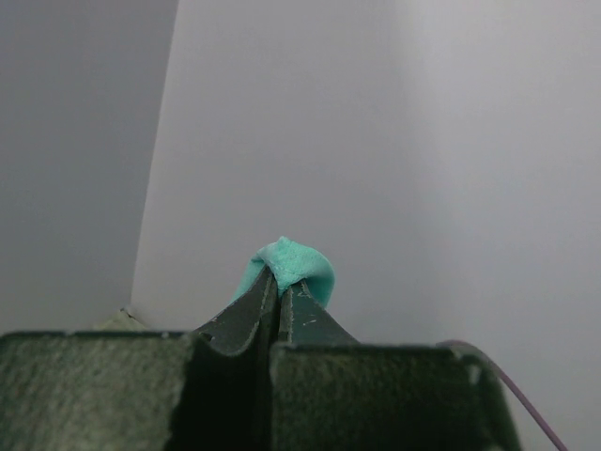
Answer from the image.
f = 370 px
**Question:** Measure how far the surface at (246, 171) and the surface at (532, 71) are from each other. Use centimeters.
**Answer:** 42.6 centimetres

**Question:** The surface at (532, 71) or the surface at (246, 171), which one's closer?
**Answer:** the surface at (532, 71)

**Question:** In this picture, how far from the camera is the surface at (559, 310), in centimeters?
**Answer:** 48.6 centimetres

